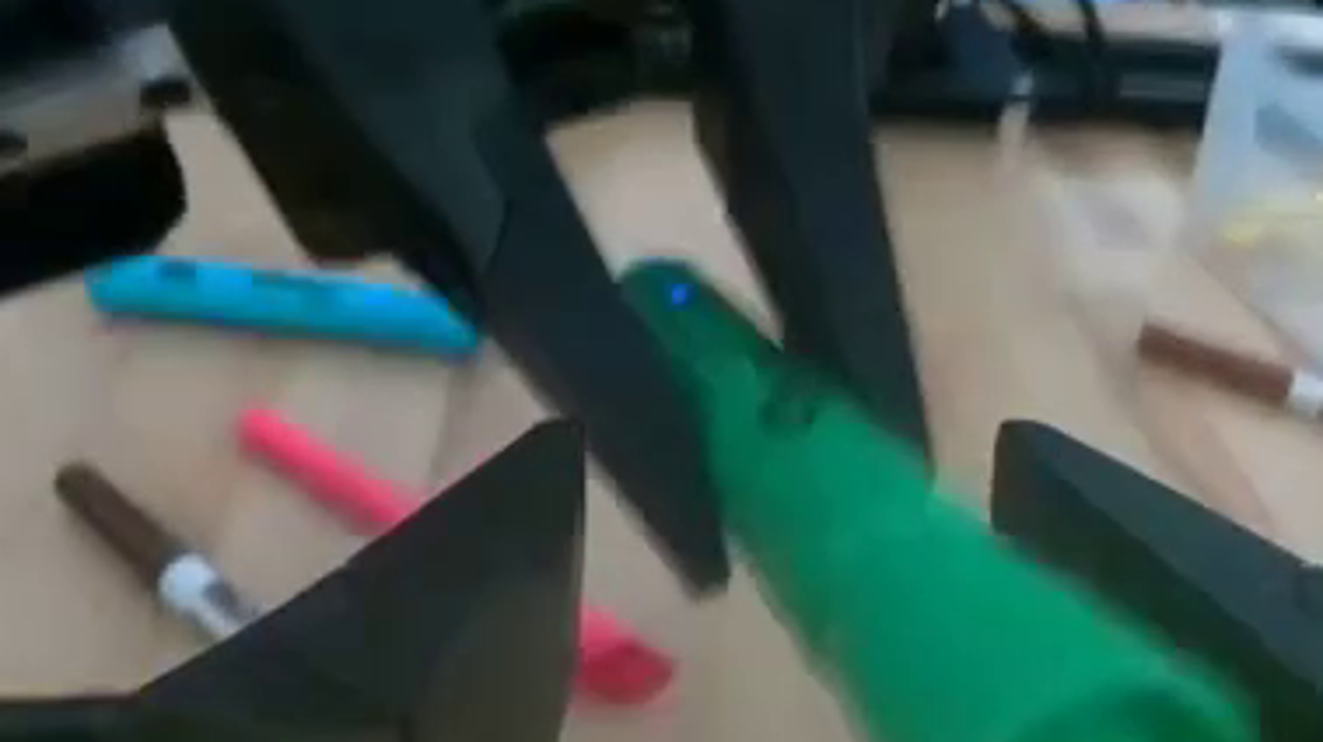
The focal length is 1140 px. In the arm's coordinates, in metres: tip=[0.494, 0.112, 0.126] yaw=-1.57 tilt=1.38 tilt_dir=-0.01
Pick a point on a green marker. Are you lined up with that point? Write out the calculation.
Green marker: pixel (943, 586)
Spot straight below the gripper: (798, 467)
Error right in the picture ≈ 0.006 m
Error up in the picture ≈ -0.028 m
Picture right, in the arm's axes = (cos(yaw), sin(yaw)) = (cos(-1.57), sin(-1.57)) = (0.001, -1.000)
Picture up, in the arm's axes = (-sin(yaw), cos(yaw)) = (1.000, 0.001)
Move = error right × picture right + error up × picture up = 0.006 × (0.001, -1.000) + (-0.028) × (1.000, 0.001) = (-0.028, -0.006) m
Target = tip + move = (0.494, 0.112) + (-0.028, -0.006) = (0.466, 0.106) m
Distance to move = √((-0.028)² + (-0.006)²) = 0.029 m
Lined up (within 0.02 m)? 0.029 ≥ 0.02, so no
